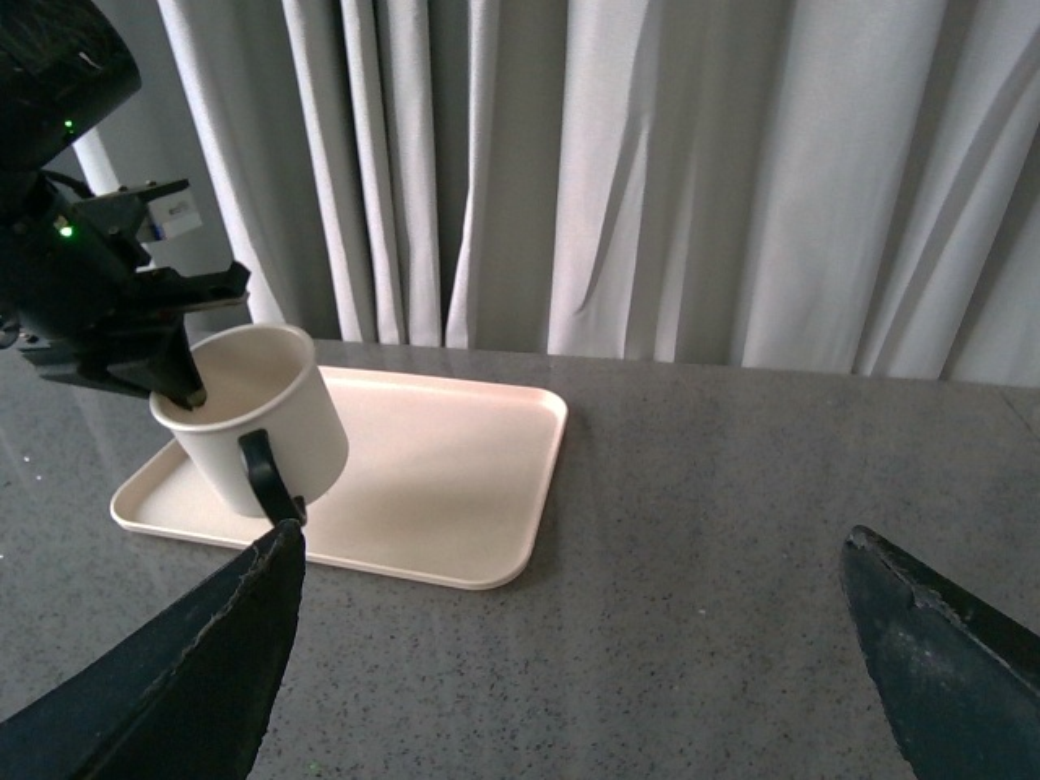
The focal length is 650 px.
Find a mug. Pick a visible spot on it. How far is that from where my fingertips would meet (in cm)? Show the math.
Where the fingertips would meet: at (571, 543), depth ≈ 10.0 cm
Mug: at (265, 439), depth ≈ 33.8 cm
Ahead = object depth - fingertip depth = 33.8 - 10.0 = 23.8 cm
Right of the fingertips ≈ -14.1 cm
Down from the fingertips ≈ -0.1 cm
Distance = √(ahead² + right² + down²) = √(23.8² + (-14.1)² + (-0.1)²) = 27.7 cm
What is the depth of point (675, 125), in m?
0.495
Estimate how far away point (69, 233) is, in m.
0.276
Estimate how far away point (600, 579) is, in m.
0.404
